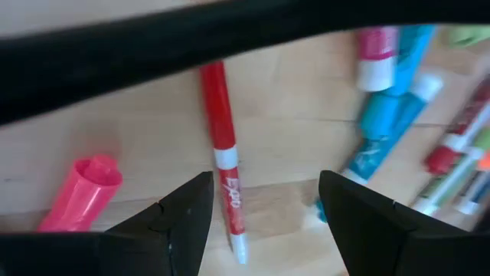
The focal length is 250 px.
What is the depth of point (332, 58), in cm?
13.5
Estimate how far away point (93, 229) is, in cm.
11.3
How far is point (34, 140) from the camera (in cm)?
8.9
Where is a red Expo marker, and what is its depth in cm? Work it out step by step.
Location: (228, 172)
Endpoints: (216, 164), (238, 161)
Apparent span = sqrt((238 - 216)^2 + (164 - 161)^2) = 22 px
Real span: about 1.2 cm
Distance from the camera = focal length * real span / apparent span = 250 * 1.2 / 22 = 13.6 cm
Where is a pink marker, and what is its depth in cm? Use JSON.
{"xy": [80, 191], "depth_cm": 9.1}
